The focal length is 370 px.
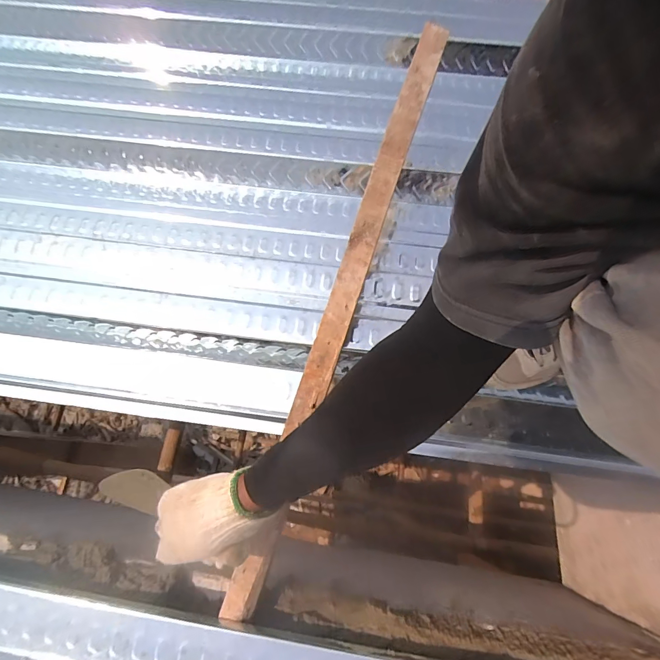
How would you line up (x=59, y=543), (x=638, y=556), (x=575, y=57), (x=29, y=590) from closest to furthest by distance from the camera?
(x=575, y=57) → (x=29, y=590) → (x=59, y=543) → (x=638, y=556)

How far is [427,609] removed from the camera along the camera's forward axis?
19.63 inches

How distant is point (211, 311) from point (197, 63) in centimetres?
63.0

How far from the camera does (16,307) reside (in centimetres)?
54.8

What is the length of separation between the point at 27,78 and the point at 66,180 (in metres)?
0.26

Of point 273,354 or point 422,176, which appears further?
point 422,176

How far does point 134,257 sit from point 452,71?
2.444ft

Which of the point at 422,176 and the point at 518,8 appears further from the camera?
the point at 518,8

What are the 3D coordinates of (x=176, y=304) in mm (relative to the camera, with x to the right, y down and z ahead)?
(-227, -37, 546)

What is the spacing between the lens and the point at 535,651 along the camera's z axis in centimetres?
44.9

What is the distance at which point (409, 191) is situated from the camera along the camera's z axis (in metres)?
0.65

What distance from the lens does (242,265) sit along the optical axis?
0.56m

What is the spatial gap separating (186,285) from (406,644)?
550mm

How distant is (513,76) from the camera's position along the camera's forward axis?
0.566 feet

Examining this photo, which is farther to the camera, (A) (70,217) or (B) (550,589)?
(B) (550,589)

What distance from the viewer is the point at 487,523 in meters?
1.55

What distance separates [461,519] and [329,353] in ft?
4.84

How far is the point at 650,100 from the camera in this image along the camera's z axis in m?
0.13

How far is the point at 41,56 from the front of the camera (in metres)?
0.86

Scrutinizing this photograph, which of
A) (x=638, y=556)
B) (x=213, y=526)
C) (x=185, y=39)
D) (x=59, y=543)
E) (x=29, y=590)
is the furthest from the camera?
(x=185, y=39)

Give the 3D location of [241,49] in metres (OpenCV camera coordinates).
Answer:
(-0.199, -0.628, 0.824)

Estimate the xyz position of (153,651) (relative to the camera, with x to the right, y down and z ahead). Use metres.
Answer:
(-0.202, 0.368, 0.420)

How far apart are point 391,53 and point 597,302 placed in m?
0.86
